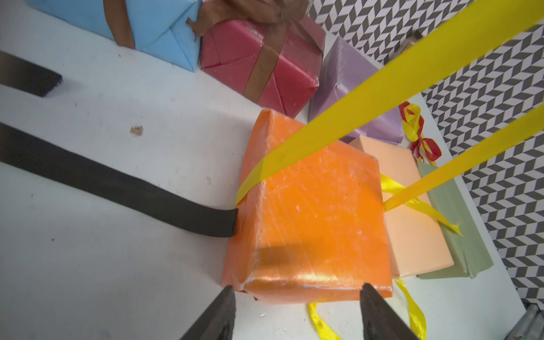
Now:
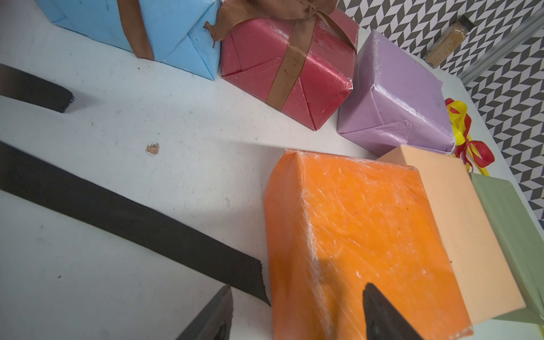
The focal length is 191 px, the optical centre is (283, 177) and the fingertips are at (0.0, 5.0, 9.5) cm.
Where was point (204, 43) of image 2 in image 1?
[185, 37]
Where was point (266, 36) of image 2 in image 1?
[243, 35]
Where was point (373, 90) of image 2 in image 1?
[336, 88]
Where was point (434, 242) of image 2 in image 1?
[376, 216]
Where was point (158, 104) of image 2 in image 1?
[140, 90]
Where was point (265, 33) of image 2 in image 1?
[242, 32]
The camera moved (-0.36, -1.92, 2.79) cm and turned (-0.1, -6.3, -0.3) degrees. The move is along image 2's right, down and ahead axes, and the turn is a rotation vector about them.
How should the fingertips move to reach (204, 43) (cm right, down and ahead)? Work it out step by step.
In image 1: (185, 37)
Lens distortion: small
With the camera's turn undone = (185, 37) rotated by (0.1, 6.3, 0.3) degrees = (211, 43)
Disparity in x = 211 - 204 = 7 px, too small to triangulate
Depth: about 18.5 cm
Right of the camera: about -7.7 cm
Down from the camera: about -12.2 cm
From the fingertips = (right, down, depth) - fingertips = (-7.7, -12.2, 18.5) - (0.0, 5.0, 9.5) = (-7.7, -17.2, 9.0) cm
Is that point where the fingertips would close? no
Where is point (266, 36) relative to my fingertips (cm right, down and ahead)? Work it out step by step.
In image 1: (243, 35)
Lens distortion: small
With the camera's turn undone = (243, 35) rotated by (0.1, 6.3, 0.3) degrees = (265, 37)
Disparity in x = 265 - 266 = -1 px, too small to triangulate
Depth: about 17.6 cm
Right of the camera: about -1.6 cm
Down from the camera: about -12.3 cm
From the fingertips = (right, down, depth) - fingertips = (-1.6, -12.3, 17.6) - (0.0, 5.0, 9.5) = (-1.6, -17.3, 8.1) cm
Is that point where the fingertips would close? no
